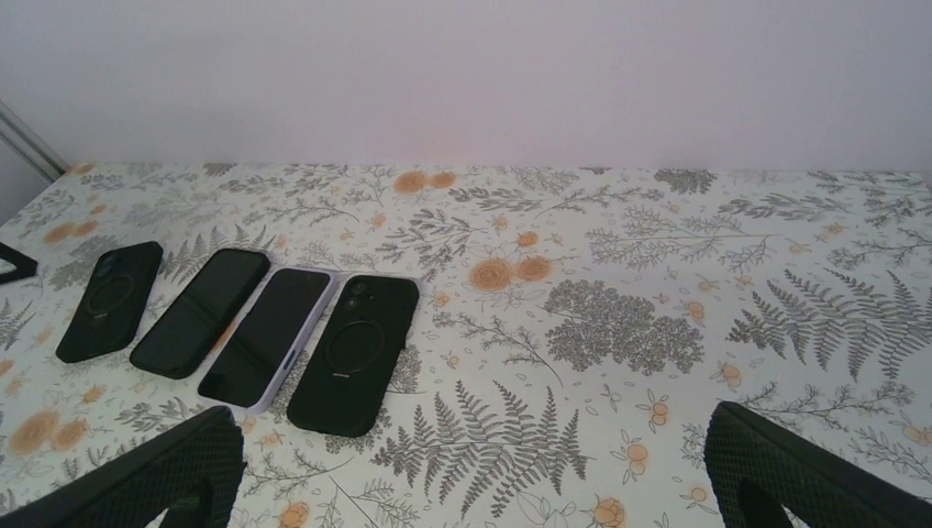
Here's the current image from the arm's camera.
The estimated depth of the phone case @ <176, 369> from the camera is 43.0 centimeters.
At its longest, the black-cased phone @ <334, 404> measures roughly 15.0 centimeters.
The 3D distance between the phone case @ <176, 369> and the black-cased phone @ <334, 404> comes to 16.9 centimeters.
Along the camera's viewing axis, the black-cased phone @ <334, 404> is 37.9 centimeters out.
